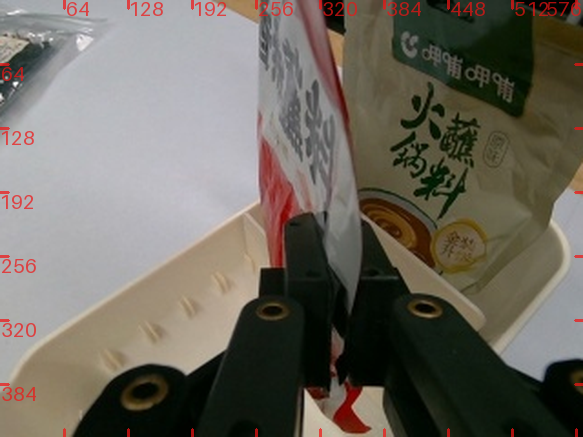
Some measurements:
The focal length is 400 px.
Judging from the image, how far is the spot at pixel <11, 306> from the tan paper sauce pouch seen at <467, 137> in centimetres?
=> Around 29.1 centimeters.
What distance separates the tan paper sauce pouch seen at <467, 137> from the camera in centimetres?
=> That's 18.0 centimeters.
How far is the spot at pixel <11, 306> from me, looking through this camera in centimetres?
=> 25.7 centimeters, roughly.
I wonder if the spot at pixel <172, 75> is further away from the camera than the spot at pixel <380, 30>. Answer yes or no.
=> Yes
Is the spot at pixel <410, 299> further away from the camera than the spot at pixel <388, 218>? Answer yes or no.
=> No
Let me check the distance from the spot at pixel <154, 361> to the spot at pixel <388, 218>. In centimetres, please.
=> About 15.9 centimeters apart.
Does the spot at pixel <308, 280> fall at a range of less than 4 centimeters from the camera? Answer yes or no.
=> No
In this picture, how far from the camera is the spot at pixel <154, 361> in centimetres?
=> It's 23.0 centimeters away.
